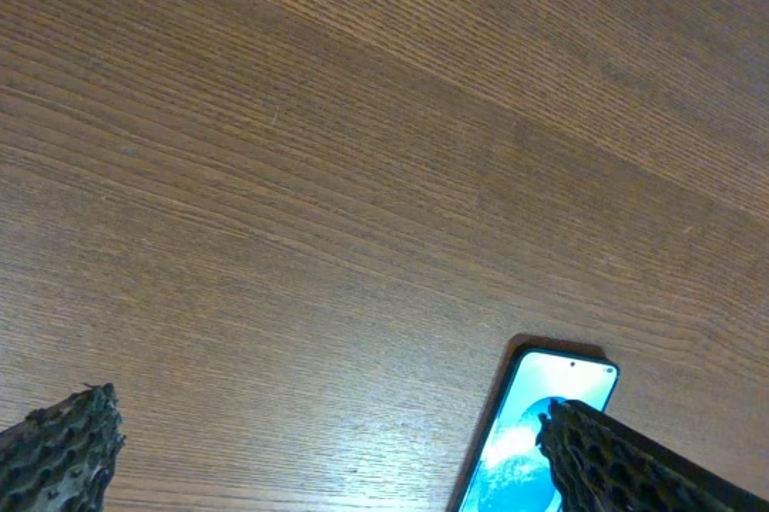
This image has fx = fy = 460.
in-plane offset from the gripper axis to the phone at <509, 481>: Right 11 cm, down 19 cm.
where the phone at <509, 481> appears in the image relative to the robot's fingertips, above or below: Below.
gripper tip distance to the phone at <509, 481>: 26 cm.
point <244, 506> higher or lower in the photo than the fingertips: Lower.
